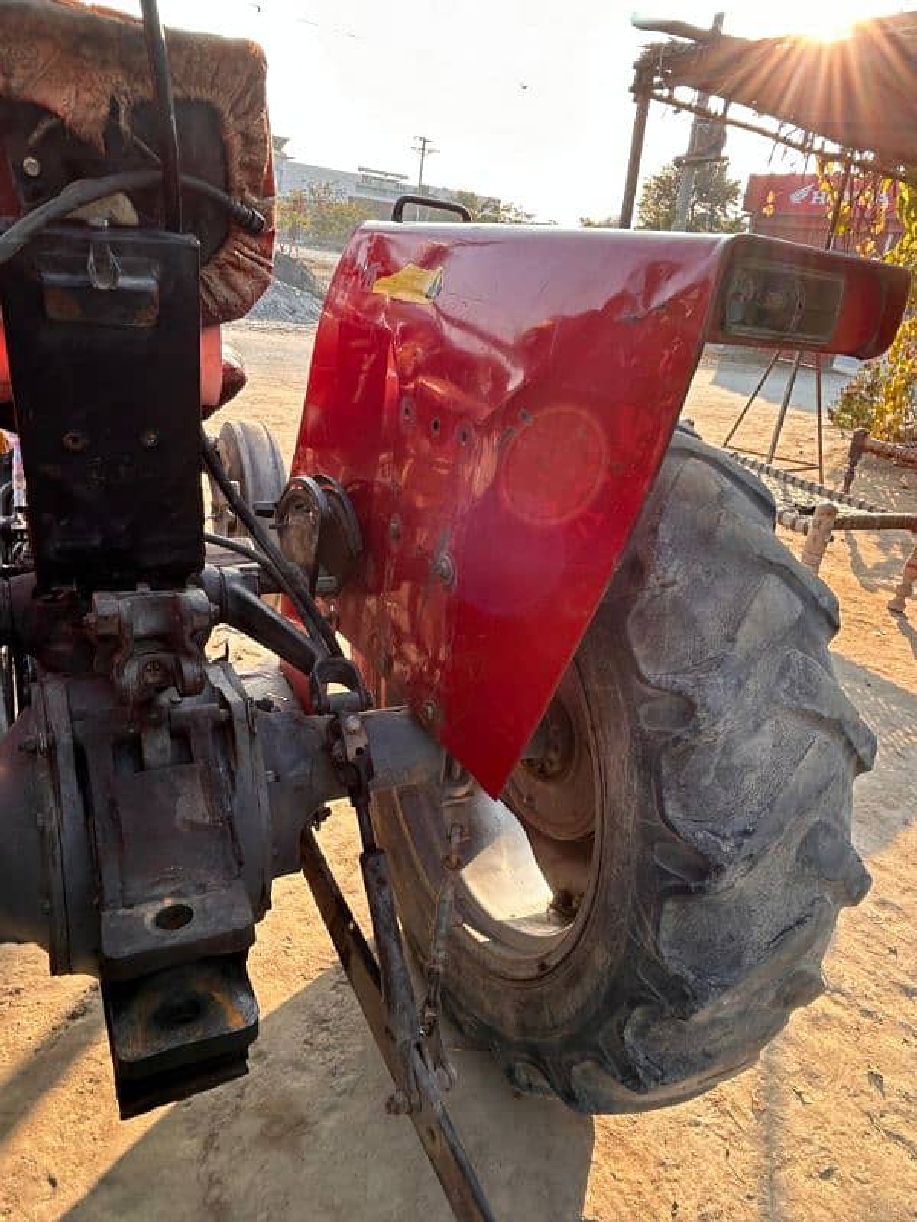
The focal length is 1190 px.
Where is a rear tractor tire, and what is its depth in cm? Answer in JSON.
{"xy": [659, 819], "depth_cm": 165.2}
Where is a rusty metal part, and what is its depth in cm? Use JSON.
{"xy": [439, 955], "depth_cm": 181.1}
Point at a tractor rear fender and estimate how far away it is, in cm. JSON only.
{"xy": [528, 434], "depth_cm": 166.6}
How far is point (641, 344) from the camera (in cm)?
149.3
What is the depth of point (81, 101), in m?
1.51
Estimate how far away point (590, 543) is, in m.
1.56
